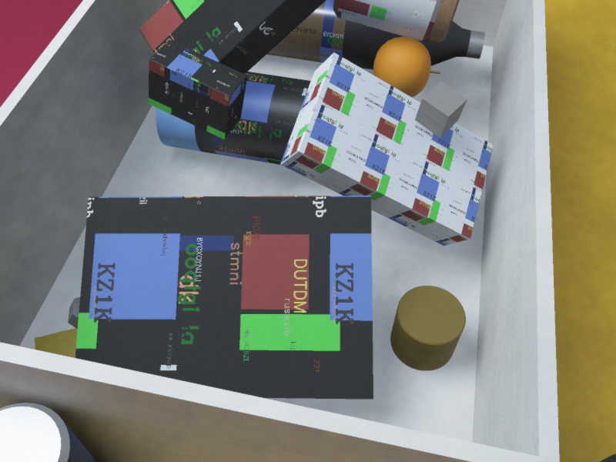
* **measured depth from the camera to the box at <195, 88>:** 510 millimetres
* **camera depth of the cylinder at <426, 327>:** 489 millimetres
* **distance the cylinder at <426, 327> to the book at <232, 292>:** 154 millimetres
